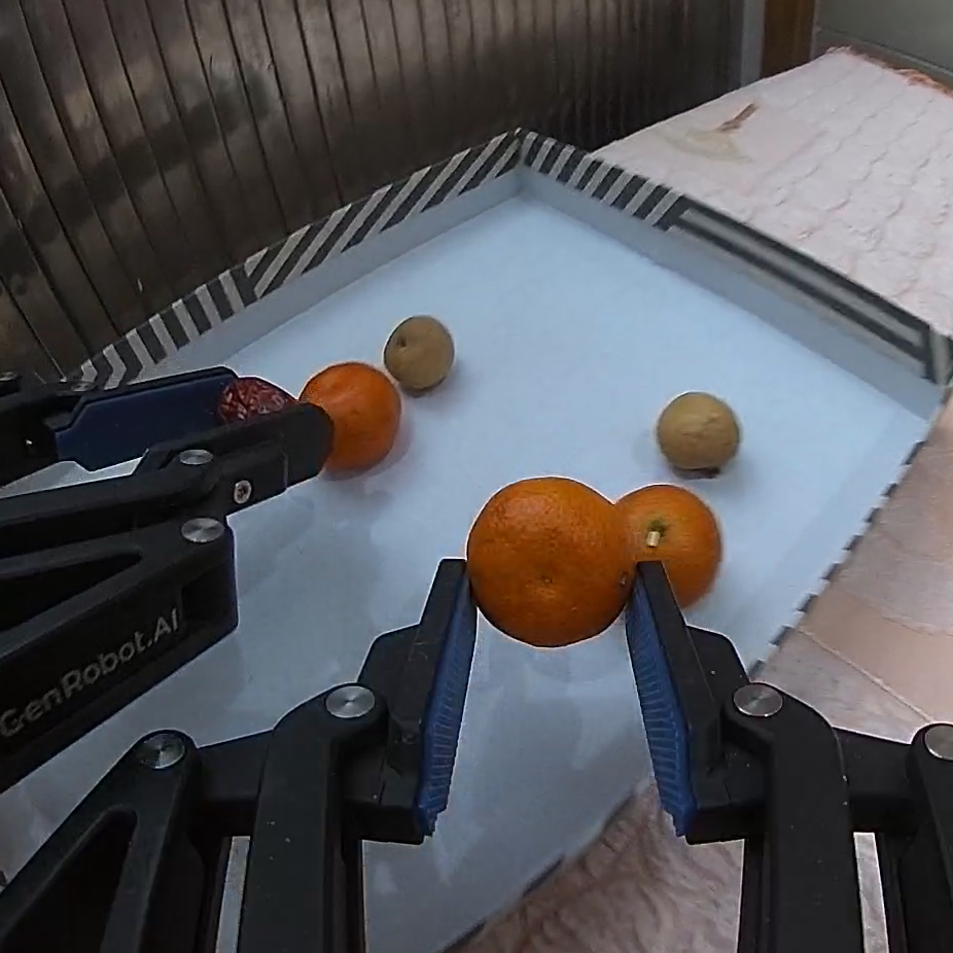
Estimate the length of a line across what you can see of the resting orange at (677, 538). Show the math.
Actual size ~ 2.9 cm
Opposite edges: (630, 493), (716, 576)
Size in the image = sqrt((716 - 630)**2 + (576 - 493)**2) = 120 px
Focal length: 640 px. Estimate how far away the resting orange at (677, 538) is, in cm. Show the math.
Distance from the camera = focal length * actual size / size in the image = 640 * 2.9 / 120 = 15.5 cm
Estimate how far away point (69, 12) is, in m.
0.199
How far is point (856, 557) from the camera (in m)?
0.166
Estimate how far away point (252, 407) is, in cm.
15.3
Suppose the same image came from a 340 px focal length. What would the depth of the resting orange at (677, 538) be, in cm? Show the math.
Distance from the camera = focal length * actual size / size in the image = 340 * 2.9 / 120 = 8.2 cm
